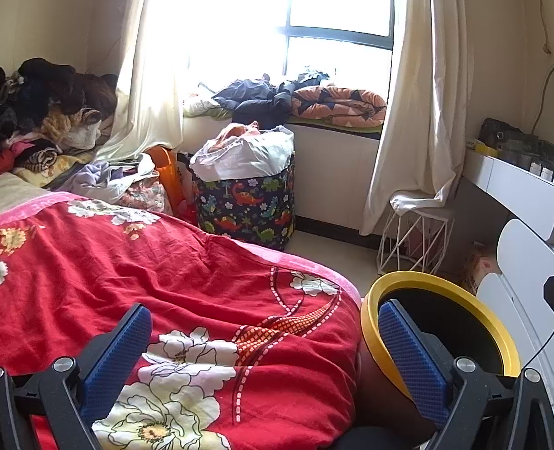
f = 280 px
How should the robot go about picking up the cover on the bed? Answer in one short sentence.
Pinch a loose fold or edge of the fabric and lift it slowly so it doesn't snag.

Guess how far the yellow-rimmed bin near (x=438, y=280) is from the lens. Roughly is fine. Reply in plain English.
The yellow-rimmed bin near (x=438, y=280) appears at a camera distance of 421 millimetres.

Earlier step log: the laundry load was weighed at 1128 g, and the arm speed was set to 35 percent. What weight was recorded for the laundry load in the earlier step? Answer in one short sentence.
The laundry load was recorded at 1128 g.

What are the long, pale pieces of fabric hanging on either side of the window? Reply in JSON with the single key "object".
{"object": "curtains"}

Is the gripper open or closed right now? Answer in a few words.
It is open.

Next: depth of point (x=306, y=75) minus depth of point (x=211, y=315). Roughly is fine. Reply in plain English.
In this image, point (x=306, y=75) is behind point (x=211, y=315) by roughly 1256 millimetres.

